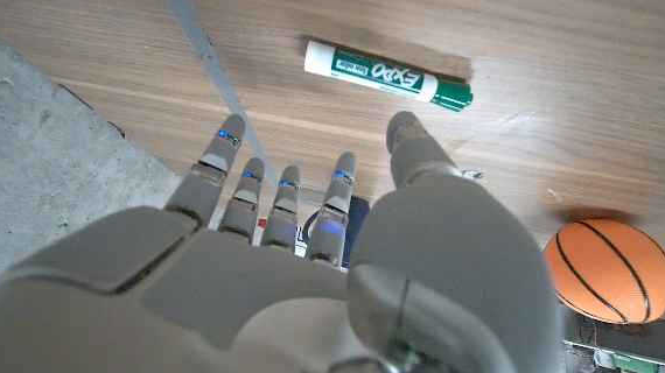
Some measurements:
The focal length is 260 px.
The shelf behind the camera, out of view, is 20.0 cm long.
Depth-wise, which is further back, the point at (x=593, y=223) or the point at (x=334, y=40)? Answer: Farther: the point at (x=593, y=223)
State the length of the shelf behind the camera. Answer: The shelf behind the camera is 20.0 cm long.
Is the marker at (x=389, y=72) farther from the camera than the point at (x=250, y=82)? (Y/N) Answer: N
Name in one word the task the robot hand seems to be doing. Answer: Reaching
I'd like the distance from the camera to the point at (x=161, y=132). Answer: Looks like 0.357 metres.
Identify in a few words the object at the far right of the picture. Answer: A small orange basketball
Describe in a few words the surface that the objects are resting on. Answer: A wood-grain tabletop
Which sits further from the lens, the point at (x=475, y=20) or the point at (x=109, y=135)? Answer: The point at (x=109, y=135) is deeper.
